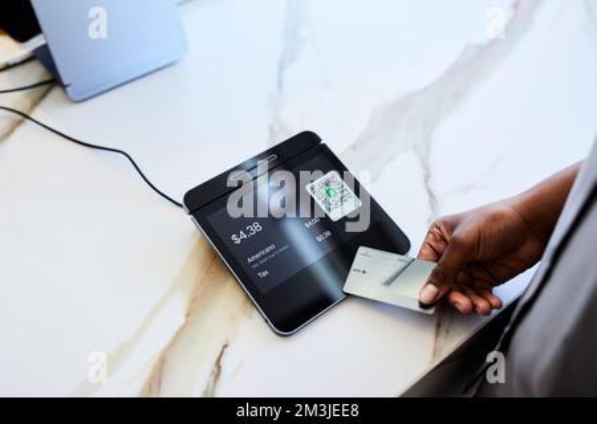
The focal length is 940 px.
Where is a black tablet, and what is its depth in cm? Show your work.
Pixel: (291, 227)
Endpoints: (200, 184), (402, 253)
Size in pixels = √((402 − 200)² + (253 − 184)²) = 213 px
Actual size ≈ 20.9 cm
Distance from the camera = focal length × actual size ÷ size in pixels = 940 × 20.9 ÷ 213 = 92.2 cm
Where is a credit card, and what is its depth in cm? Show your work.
Pixel: (389, 278)
Endpoints: (350, 269), (422, 286)
Size in pixels = √((422 − 350)² + (286 − 269)²) = 74 px
Actual size ≈ 6.9 cm
Distance from the camera = focal length × actual size ÷ size in pixels = 940 × 6.9 ÷ 74 = 87.6 cm
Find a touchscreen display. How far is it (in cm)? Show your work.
Pixel: (287, 232)
Endpoints: (235, 259), (350, 187)
Size in pixels = √((350 − 235)² + (259 − 187)²) = 136 px
Actual size ≈ 13.3 cm
Distance from the camera = focal length × actual size ÷ size in pixels = 940 × 13.3 ÷ 136 = 91.9 cm
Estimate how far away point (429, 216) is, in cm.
94.8
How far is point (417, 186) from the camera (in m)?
0.969
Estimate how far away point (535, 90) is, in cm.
104.5
